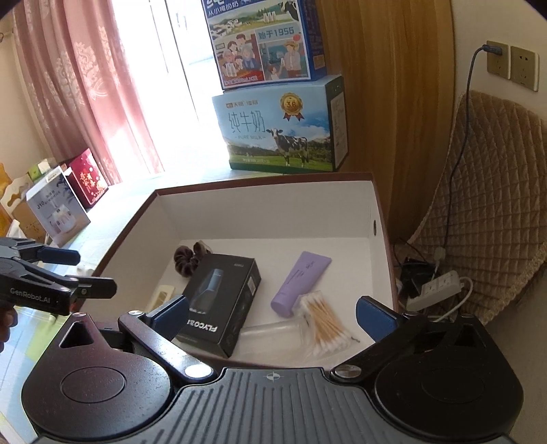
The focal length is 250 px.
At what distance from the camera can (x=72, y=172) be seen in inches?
22.68

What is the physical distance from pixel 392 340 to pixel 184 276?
342 mm

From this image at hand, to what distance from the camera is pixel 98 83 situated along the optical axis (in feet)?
3.707

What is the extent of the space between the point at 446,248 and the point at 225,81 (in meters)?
0.715

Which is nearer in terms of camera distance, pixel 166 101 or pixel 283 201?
pixel 283 201

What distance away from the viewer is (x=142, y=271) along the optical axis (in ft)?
1.163

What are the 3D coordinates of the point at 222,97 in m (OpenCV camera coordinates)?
(-0.108, -0.303, 0.491)

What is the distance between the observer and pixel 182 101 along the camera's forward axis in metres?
1.452

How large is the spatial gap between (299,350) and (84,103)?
1.841m

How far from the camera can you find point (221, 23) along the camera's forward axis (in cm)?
38.8

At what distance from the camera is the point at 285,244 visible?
0.400m

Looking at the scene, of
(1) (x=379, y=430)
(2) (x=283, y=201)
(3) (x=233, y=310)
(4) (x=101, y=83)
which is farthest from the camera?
(4) (x=101, y=83)

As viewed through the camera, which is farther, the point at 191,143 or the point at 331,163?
the point at 191,143

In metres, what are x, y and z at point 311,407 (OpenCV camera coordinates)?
(0.008, 0.036, 0.045)

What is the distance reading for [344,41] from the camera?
45.8cm

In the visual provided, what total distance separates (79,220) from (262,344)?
24.83 inches

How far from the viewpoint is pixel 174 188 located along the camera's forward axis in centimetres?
38.1

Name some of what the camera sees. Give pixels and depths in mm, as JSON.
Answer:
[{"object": "box", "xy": [267, 179], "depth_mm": 341}, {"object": "shaver package", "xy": [222, 301], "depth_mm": 292}, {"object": "power strip", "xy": [441, 285], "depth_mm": 513}, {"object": "purple tube", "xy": [301, 281], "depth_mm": 320}]
